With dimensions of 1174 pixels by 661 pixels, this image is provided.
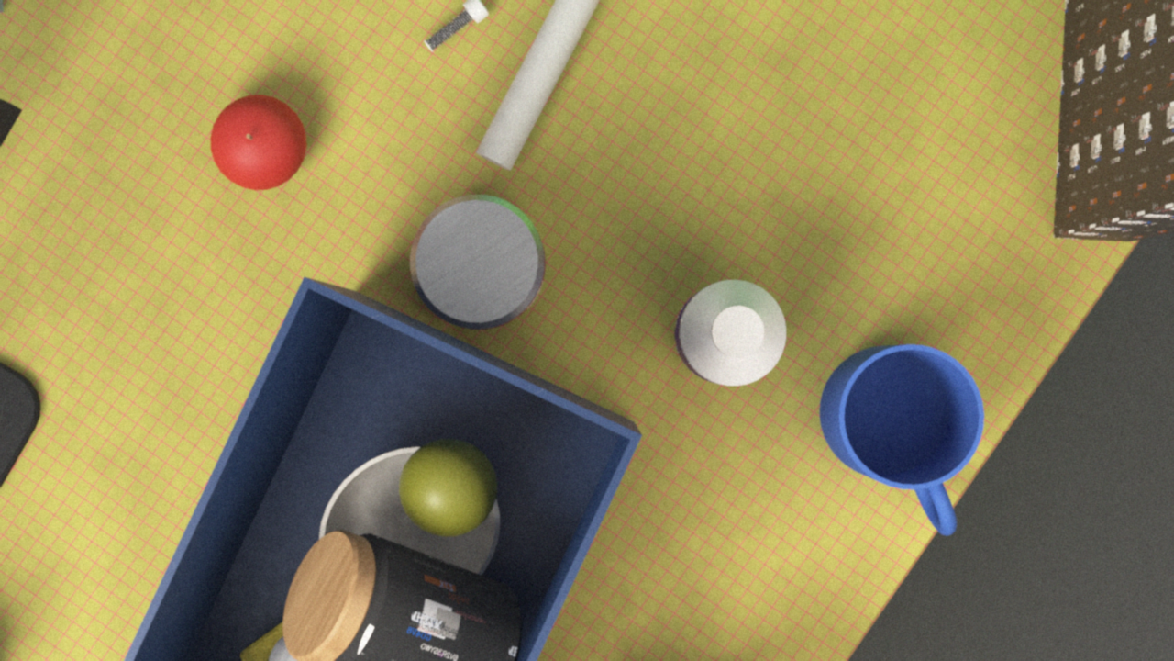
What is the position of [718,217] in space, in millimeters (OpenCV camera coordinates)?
(85, -73, 1291)

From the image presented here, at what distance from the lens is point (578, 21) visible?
4.167 ft

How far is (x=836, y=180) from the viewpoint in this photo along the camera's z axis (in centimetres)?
129.1

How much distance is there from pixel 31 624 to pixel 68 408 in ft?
0.46

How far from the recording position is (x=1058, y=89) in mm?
1291

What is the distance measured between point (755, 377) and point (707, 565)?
0.517 ft

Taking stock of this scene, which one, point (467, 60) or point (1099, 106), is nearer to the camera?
point (1099, 106)

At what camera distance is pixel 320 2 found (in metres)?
1.29

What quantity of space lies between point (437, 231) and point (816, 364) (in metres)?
0.26

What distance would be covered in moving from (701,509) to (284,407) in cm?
28.1

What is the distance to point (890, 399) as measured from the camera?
1285mm

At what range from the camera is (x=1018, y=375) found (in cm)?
128.9

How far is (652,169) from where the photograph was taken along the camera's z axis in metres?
1.29

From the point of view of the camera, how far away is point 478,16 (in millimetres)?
1280

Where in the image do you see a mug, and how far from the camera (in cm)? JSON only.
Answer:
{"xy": [904, 421], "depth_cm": 128.5}

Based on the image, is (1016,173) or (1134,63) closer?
(1134,63)

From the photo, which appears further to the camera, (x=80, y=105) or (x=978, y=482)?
(x=978, y=482)

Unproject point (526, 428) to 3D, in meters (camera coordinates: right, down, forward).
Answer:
(-0.039, 0.063, 1.287)

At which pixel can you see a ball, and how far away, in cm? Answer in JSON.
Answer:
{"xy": [448, 487], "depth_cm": 116.5}
